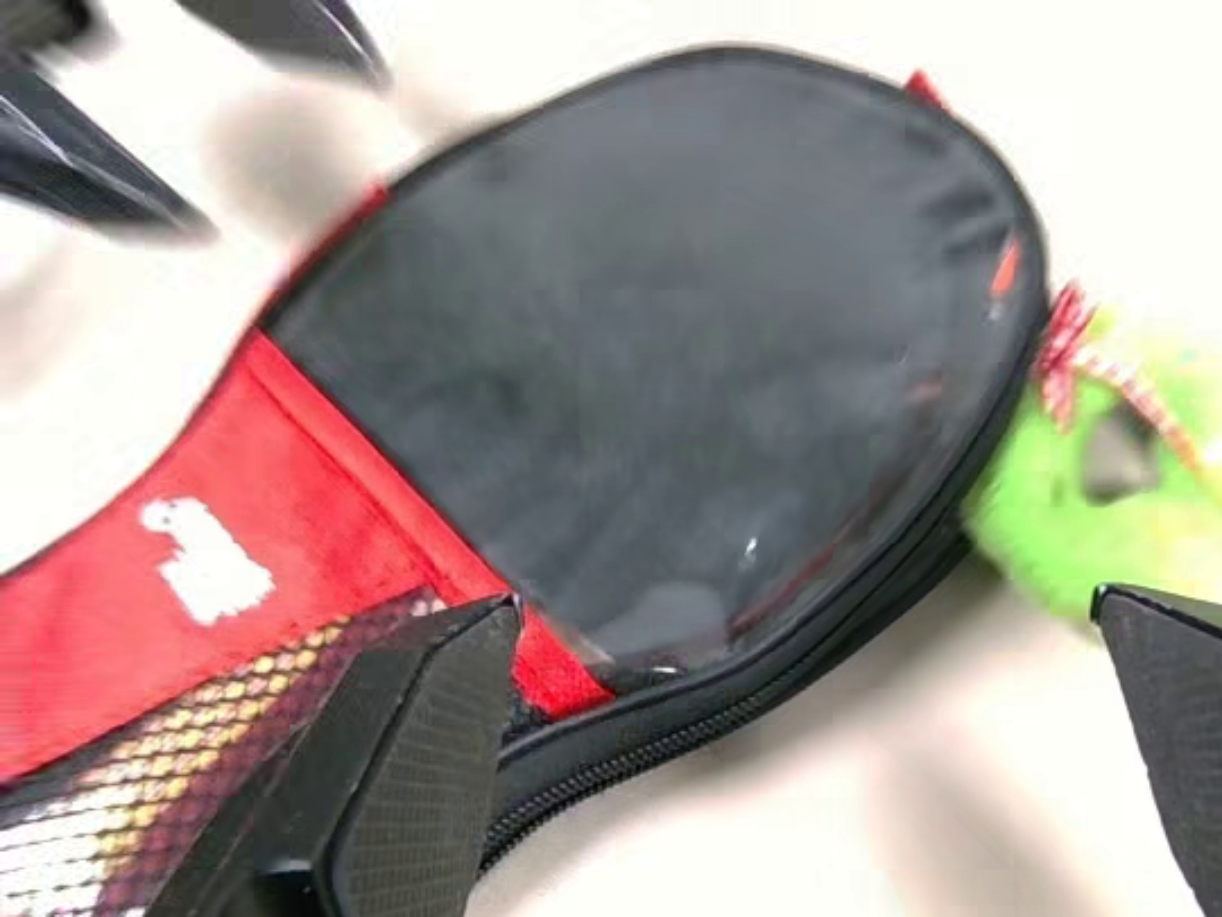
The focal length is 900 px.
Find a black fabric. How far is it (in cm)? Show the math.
Position in the image: (670, 333)
Opposite edges: (465, 535), (915, 101)
Span in the image = sqrt((915 - 465)**2 + (535 - 101)**2) = 625 px
Real span ~ 14.6 cm
Distance = focal length * real span / span in the image = 900 * 14.6 / 625 = 21.0 cm
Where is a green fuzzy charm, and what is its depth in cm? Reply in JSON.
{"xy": [1078, 519], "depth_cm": 15.4}
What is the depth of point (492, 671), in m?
0.093
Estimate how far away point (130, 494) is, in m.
0.203
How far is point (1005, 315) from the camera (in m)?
0.176
